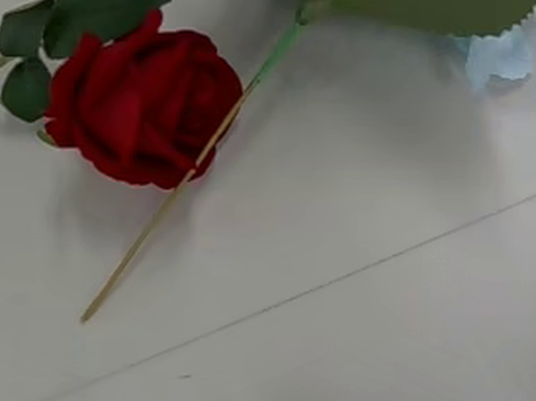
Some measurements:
Operator: The red flower at pixel (149, 102) less wide than 4 inches?
A. No
B. Yes
Robot: B.
Operator: How far away from the viewer does the hydrangea stem at pixel (296, 30) sit?
A. 45.6 inches
B. 14.3 inches
C. 25.5 inches
Robot: B.
Operator: What's the distance to the red flower at pixel (149, 102) from the camera position?
A. 6.5 inches
B. 12.6 inches
C. 3.4 inches
D. 1.8 inches
Robot: B.
